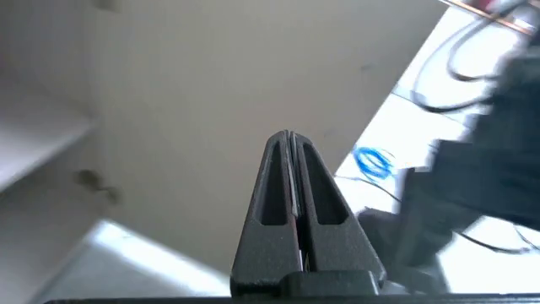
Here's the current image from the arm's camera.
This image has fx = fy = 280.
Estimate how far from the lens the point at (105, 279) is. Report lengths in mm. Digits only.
650

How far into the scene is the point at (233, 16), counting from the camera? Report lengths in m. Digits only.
0.300

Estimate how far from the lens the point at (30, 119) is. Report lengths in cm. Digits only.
38.0

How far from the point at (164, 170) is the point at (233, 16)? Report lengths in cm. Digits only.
26.7

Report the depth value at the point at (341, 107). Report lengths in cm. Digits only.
36.3

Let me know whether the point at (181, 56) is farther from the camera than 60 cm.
no

